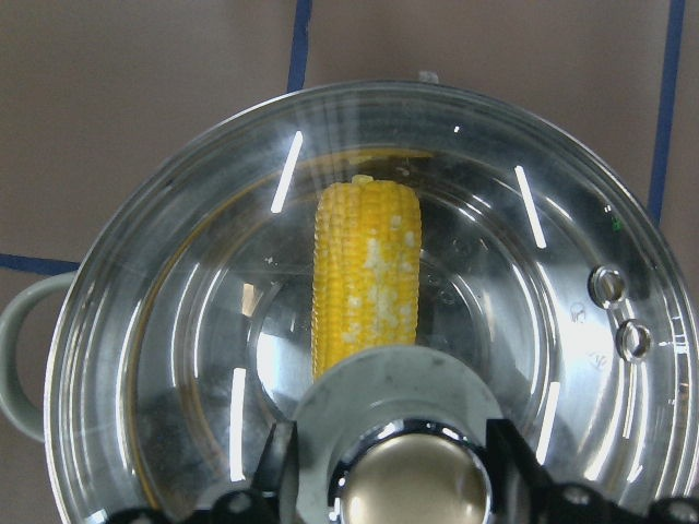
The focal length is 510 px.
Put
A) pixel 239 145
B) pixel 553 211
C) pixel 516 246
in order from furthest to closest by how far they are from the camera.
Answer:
pixel 516 246 > pixel 553 211 > pixel 239 145

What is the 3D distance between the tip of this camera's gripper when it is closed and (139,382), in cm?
10.8

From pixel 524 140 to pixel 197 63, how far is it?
8.58 inches

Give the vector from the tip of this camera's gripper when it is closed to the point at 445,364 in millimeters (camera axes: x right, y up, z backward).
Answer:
(18, 25, 0)

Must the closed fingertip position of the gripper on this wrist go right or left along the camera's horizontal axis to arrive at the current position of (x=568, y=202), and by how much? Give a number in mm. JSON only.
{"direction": "right", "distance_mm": 78}

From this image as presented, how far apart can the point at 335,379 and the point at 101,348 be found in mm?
95

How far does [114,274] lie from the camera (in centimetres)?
18.8

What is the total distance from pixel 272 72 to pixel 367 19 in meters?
0.07

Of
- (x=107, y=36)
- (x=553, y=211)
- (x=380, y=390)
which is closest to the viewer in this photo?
(x=380, y=390)

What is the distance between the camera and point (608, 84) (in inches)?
13.09

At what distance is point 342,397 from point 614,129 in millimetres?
281

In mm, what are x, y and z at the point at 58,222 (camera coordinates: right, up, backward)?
(-184, 25, -319)

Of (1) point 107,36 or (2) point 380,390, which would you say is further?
(1) point 107,36

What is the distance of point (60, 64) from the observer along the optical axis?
31.5 cm

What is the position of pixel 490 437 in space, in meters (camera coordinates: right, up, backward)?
(0.040, -0.050, -0.145)

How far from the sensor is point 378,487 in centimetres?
13.5

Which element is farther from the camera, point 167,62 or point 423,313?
point 167,62

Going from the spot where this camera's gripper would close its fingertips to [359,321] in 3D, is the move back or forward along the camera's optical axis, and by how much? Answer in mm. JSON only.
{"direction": "forward", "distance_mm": 66}

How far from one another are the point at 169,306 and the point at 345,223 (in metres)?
0.08

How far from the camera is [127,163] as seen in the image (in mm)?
319

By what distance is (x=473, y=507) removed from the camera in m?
0.14

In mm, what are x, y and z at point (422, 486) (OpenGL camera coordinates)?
(19, -60, -135)

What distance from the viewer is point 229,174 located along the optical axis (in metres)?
0.20

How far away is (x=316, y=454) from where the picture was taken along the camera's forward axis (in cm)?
15.4

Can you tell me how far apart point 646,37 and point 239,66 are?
26.6 centimetres

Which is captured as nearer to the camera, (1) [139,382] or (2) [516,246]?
(1) [139,382]

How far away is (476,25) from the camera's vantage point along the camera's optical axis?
0.33 meters
